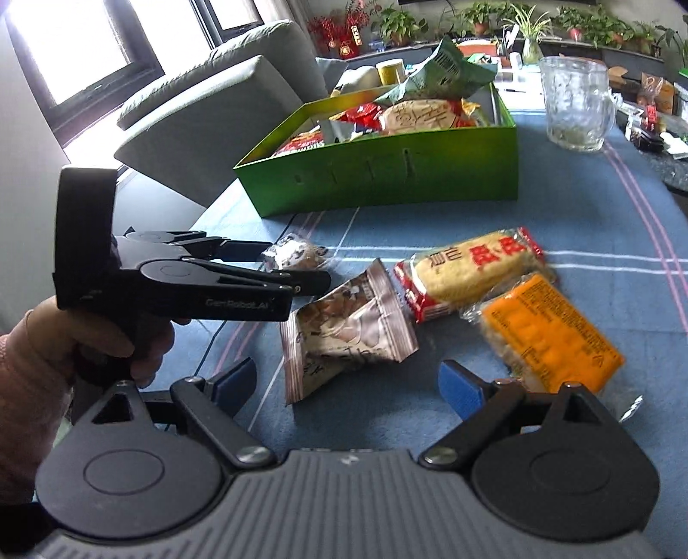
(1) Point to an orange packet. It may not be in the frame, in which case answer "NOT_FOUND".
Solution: 546,331
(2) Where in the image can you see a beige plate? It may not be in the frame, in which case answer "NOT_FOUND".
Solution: NOT_FOUND
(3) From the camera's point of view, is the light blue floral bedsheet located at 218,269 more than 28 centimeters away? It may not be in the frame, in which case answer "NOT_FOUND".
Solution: NOT_FOUND
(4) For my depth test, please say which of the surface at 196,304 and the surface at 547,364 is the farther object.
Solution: the surface at 196,304
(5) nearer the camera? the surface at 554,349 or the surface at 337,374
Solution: the surface at 554,349
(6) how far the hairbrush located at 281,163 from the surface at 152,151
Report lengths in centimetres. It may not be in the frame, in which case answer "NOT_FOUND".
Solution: NOT_FOUND
